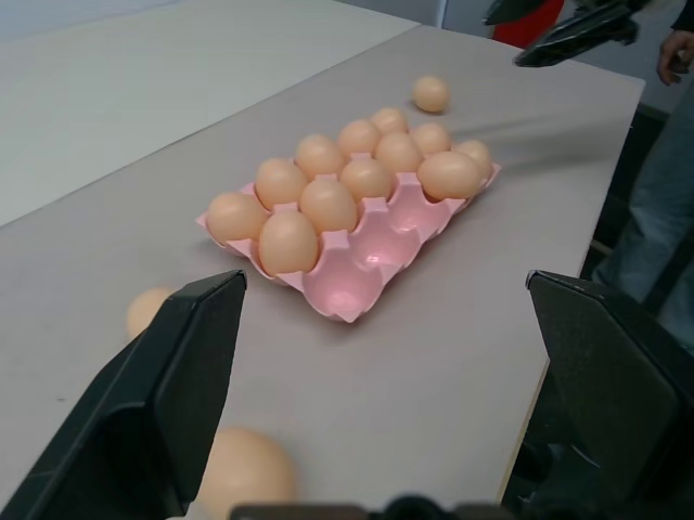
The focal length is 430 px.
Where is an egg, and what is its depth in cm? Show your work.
Pixel: (287, 246)
Edges: (283, 210), (291, 272)
Span in the image = √((291 - 283)² + (272 - 210)²) = 63 px
Real span ≈ 4.0 cm
Distance from the camera = focal length × real span / span in the image = 430 × 4.0 / 63 = 27.3 cm
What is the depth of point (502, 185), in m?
0.388
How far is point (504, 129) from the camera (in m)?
0.470
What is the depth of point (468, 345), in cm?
25.5
